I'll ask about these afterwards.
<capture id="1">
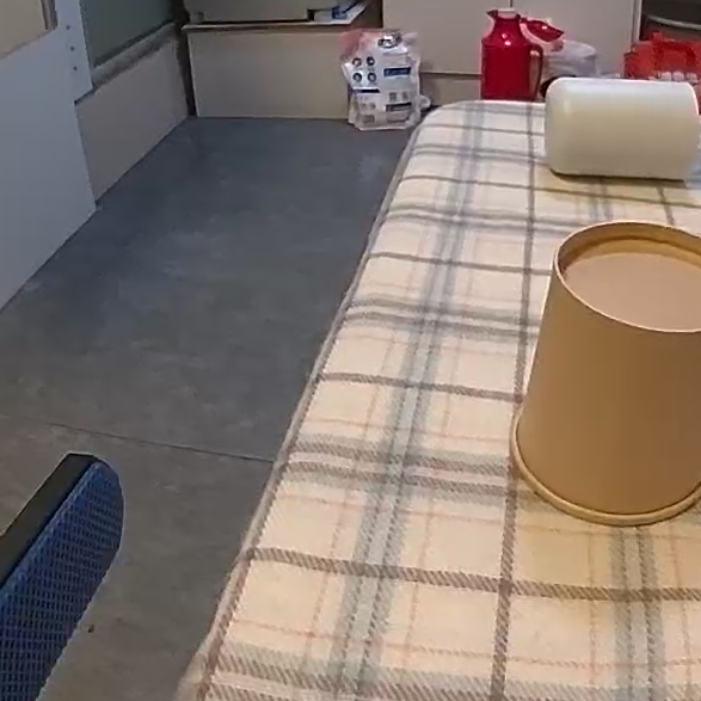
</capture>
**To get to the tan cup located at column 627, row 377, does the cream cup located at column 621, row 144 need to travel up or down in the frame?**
down

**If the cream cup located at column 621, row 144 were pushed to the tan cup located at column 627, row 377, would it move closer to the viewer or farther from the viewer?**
closer

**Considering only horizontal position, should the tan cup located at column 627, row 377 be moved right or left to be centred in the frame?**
left

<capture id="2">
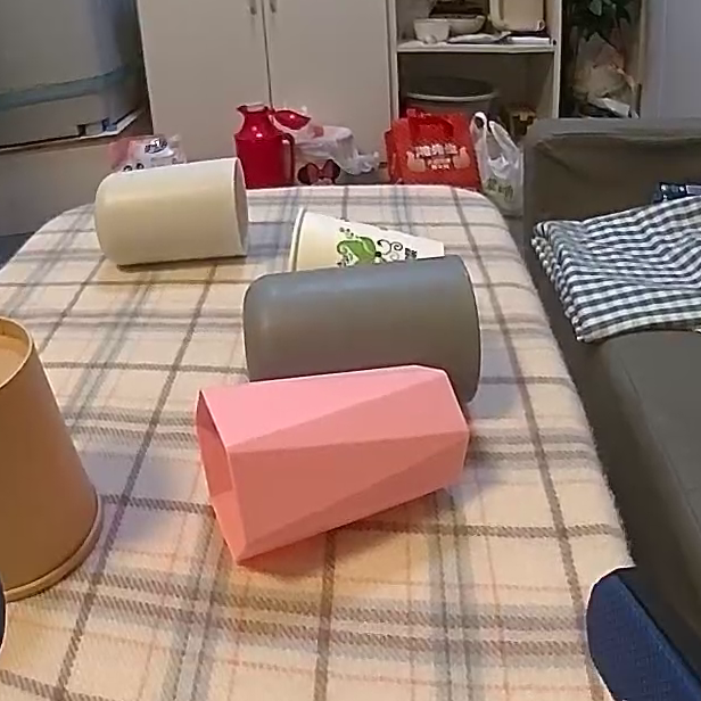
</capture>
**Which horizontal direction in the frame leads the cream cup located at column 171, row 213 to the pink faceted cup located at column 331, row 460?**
right

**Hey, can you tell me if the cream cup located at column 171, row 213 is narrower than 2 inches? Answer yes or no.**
no

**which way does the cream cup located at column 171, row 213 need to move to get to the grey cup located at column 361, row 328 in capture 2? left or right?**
right

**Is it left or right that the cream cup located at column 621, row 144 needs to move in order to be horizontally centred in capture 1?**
left

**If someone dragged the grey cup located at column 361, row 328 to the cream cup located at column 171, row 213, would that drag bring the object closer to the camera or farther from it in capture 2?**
farther

